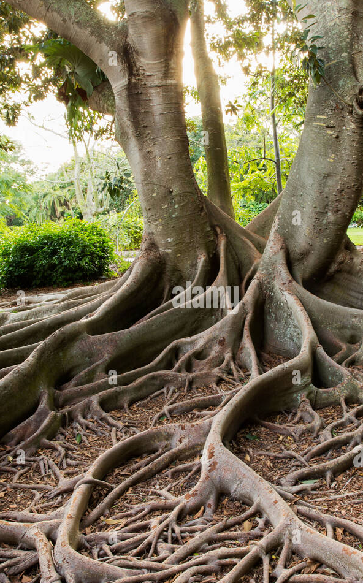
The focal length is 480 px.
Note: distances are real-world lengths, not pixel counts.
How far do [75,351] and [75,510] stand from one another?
205cm

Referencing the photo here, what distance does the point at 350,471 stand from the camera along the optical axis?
309cm

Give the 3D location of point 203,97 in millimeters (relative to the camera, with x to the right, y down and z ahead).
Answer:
(355, -3059, 7857)

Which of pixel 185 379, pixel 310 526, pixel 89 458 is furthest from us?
pixel 185 379

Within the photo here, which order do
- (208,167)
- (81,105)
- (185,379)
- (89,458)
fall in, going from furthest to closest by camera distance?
(208,167)
(81,105)
(185,379)
(89,458)

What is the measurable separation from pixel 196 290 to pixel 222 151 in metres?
3.50

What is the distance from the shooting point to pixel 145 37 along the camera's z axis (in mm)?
5025

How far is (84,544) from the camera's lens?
2619mm

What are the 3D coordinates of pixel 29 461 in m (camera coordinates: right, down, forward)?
(-1.17, 1.31, 3.68)

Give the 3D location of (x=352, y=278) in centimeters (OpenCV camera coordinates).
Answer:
(184, -14, 510)

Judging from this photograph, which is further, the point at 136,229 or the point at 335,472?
the point at 136,229

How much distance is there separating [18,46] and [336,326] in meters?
6.54

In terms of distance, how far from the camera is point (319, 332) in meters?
4.69

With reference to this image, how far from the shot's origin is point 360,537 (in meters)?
2.40

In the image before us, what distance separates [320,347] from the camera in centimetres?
426

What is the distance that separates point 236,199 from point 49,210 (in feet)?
82.0

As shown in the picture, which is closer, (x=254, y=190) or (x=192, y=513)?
(x=192, y=513)

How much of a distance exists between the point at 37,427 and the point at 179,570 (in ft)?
6.94

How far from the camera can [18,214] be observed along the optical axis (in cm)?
2767

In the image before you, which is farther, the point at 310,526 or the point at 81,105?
the point at 81,105

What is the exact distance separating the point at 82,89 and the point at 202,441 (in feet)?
15.4

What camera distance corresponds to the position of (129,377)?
4533mm

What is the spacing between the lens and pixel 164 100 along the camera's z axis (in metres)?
5.18
